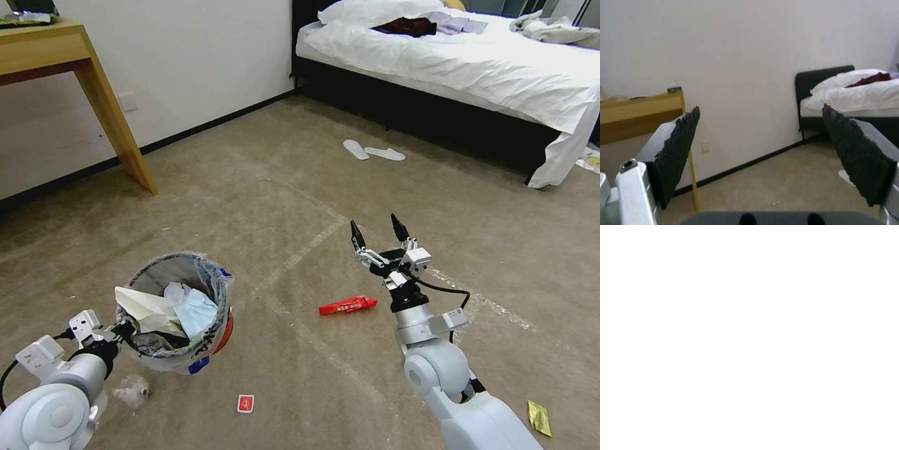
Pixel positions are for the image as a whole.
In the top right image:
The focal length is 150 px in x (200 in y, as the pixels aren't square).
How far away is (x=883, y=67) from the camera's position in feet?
10.078

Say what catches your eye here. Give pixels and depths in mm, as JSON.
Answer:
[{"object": "bed", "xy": [855, 91], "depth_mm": 1479}, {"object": "tabletop", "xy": [641, 107], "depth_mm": 1126}]

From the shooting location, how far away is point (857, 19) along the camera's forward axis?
2.756 m

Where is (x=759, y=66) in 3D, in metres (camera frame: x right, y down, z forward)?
(0.115, -0.451, 1.966)

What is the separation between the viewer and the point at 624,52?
4.561ft

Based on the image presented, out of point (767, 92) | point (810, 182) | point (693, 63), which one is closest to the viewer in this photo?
point (810, 182)

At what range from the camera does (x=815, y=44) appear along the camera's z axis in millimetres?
2342

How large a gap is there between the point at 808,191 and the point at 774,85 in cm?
114.9

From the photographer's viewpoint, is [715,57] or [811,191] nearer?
[811,191]

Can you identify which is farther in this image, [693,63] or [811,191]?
[693,63]

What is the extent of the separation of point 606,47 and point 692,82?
2.436 feet

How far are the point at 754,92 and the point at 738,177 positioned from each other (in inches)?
31.72

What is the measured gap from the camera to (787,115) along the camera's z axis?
2155 millimetres

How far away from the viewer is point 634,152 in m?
1.418

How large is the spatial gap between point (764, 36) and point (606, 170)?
196.3cm

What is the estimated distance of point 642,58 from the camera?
1.447 m

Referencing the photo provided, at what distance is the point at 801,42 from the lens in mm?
2239

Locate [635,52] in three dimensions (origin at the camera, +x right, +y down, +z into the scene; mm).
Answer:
(-1083, -433, 1426)
